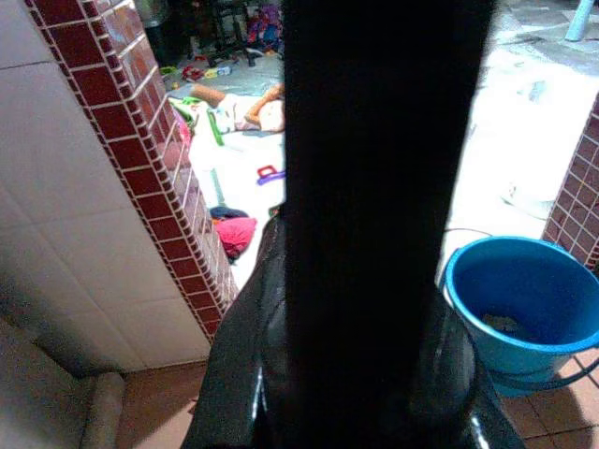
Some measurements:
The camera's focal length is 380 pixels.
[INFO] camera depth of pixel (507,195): 124.1 centimetres
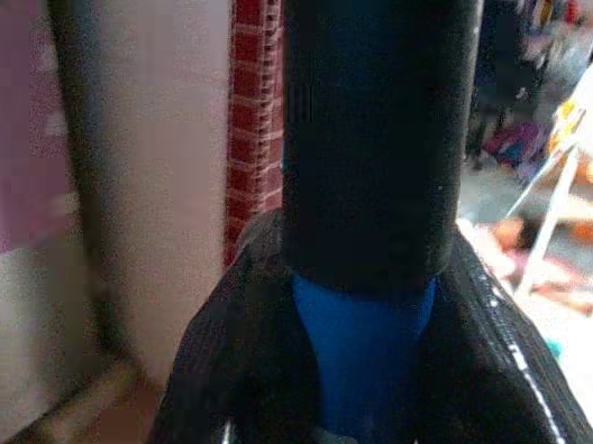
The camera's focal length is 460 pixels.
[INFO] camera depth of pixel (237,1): 63.4 centimetres
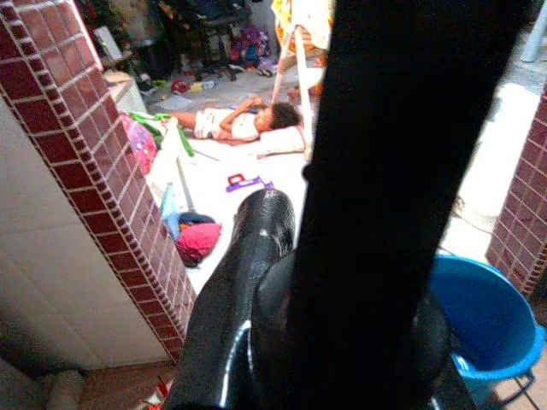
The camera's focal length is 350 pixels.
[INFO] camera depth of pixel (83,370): 92.7 centimetres
